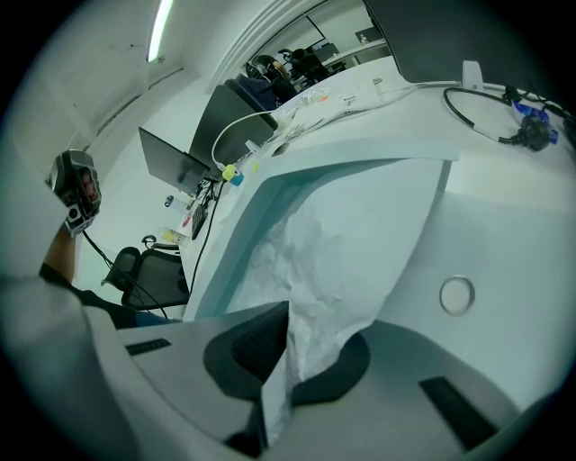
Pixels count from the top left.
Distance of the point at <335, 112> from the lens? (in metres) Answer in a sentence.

Looking through the camera, the point at <335, 112> is about 0.231 m away.

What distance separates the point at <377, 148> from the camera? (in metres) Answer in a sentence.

The distance between the lens and the point at <377, 148> is 0.079 m.

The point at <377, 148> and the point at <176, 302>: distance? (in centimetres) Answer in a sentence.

The vector from the point at <377, 148> to the point at <176, 302> has a length of 84.7 cm.

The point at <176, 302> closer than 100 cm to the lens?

Yes

